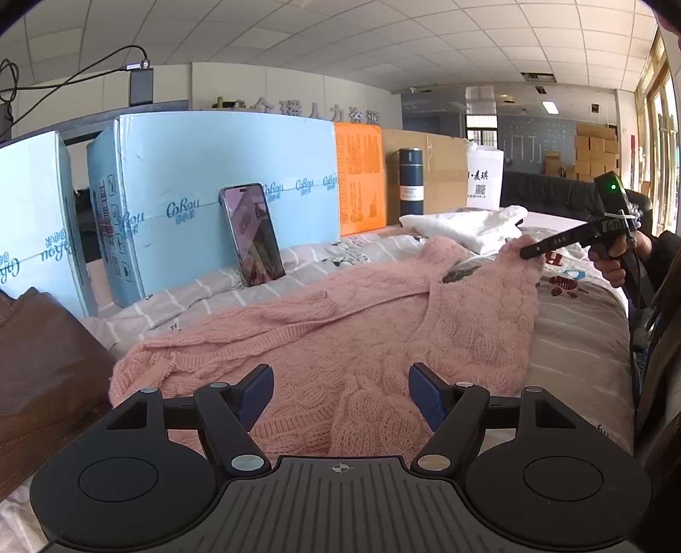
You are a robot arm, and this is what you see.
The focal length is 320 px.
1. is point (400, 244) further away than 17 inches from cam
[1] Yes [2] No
1
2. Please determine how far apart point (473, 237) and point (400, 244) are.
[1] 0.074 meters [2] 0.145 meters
2
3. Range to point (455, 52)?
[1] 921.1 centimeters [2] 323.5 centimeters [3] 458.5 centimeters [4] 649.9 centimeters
2
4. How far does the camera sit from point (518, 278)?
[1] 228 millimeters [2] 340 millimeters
2
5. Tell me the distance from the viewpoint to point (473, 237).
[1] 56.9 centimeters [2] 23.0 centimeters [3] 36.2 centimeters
1
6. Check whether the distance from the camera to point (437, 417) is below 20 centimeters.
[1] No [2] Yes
2
